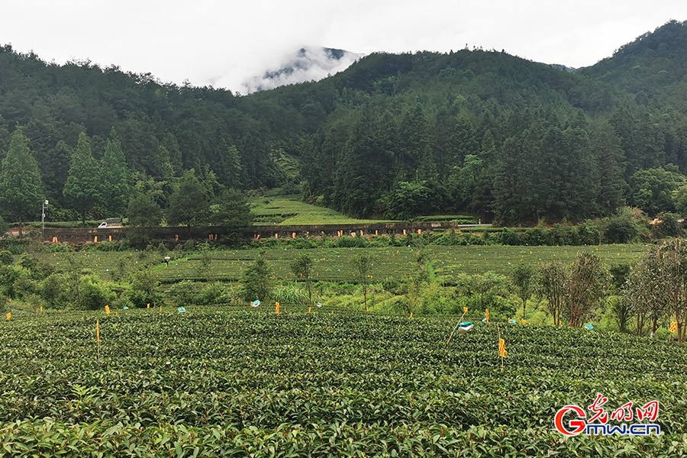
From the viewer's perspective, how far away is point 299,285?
111ft

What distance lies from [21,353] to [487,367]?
13737 mm

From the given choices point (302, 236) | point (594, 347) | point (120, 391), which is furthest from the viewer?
point (302, 236)

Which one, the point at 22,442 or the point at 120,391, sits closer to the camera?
the point at 22,442

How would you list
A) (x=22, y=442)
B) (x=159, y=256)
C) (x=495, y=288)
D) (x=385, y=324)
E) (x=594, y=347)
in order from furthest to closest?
(x=159, y=256)
(x=495, y=288)
(x=385, y=324)
(x=594, y=347)
(x=22, y=442)

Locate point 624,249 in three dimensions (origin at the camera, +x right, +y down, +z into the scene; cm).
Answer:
(3062, 220, 4816)

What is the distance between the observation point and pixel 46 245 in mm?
55625

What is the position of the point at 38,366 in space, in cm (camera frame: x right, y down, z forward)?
(-750, 339, 1088)

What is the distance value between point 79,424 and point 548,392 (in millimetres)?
8593

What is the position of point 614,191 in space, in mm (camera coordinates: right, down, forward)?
(41365, -5659, 67625)

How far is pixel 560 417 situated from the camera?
6.27 metres

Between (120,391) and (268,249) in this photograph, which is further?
(268,249)

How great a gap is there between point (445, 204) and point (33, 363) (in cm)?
6410

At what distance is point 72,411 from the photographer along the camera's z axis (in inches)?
317

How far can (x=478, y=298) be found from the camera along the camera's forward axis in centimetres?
2705

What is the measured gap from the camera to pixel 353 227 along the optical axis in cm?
6112

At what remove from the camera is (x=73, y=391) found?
8.97 metres

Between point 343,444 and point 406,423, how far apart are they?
6.89ft

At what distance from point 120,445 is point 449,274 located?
33.2m

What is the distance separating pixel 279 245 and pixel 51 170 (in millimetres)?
51024

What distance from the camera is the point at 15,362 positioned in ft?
37.9

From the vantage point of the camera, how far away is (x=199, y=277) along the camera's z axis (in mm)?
37688

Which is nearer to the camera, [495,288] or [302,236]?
[495,288]
